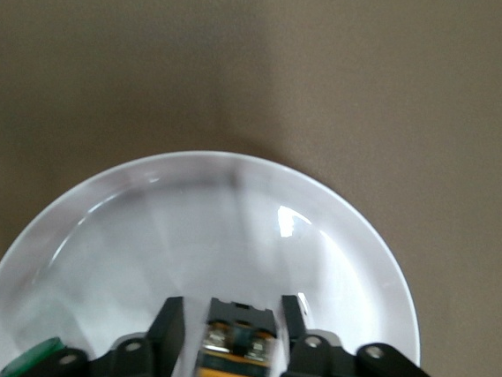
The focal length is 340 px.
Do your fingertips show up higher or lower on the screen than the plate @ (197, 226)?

Lower.

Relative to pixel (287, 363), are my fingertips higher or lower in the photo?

Higher.

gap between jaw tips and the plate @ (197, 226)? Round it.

0.05 metres.

